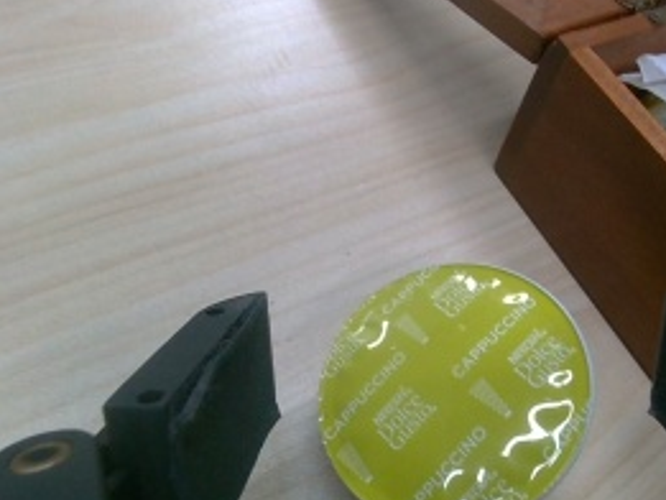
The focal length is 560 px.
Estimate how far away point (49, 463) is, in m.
0.06
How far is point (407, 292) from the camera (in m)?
0.12
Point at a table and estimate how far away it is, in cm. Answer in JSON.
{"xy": [62, 177], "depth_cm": 15.0}
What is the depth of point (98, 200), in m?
0.15
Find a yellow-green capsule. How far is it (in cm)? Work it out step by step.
Position in the image: (455, 396)
Edge pixels: (320, 397), (590, 397)
Size in the image = 590 - 320 = 270 px
Actual size ~ 5.4 cm
Depth = focal length * actual size / size in the image = 560 * 5.4 / 270 = 11.2 cm
